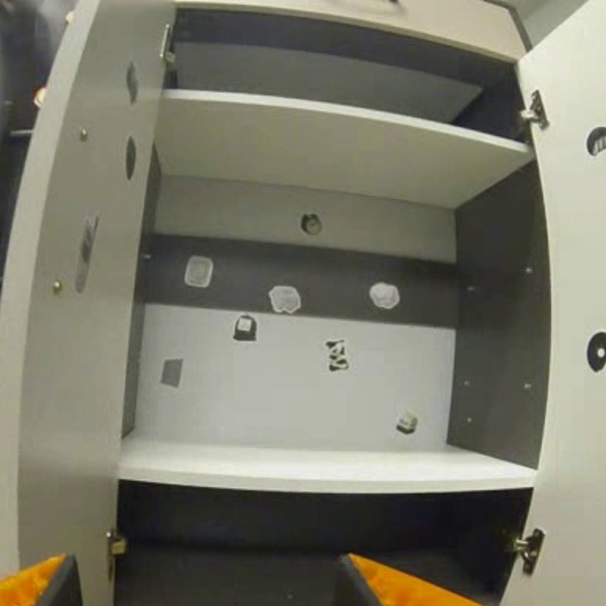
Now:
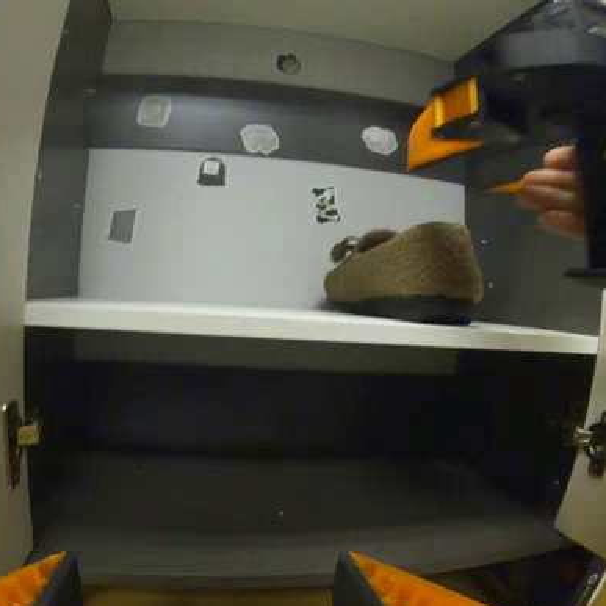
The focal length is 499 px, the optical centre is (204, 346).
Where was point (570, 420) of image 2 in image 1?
[513, 532]
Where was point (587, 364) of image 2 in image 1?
[527, 493]
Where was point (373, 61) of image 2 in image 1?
[383, 217]
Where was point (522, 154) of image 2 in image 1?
[503, 307]
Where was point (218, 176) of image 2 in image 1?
[250, 332]
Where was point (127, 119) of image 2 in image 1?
[176, 279]
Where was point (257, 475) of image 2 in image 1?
[273, 568]
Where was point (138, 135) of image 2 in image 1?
[185, 293]
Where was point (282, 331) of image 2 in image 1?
[301, 473]
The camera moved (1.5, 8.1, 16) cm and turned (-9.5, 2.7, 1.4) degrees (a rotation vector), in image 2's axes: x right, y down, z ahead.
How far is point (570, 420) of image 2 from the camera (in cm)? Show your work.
Same point in image 1: (513, 532)
Lens distortion: too large to triangulate
Depth by eye ≈ 36.3 cm
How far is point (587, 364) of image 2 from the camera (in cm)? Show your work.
Same point in image 1: (527, 493)
Lens distortion: too large to triangulate
Depth by eye ≈ 34.7 cm
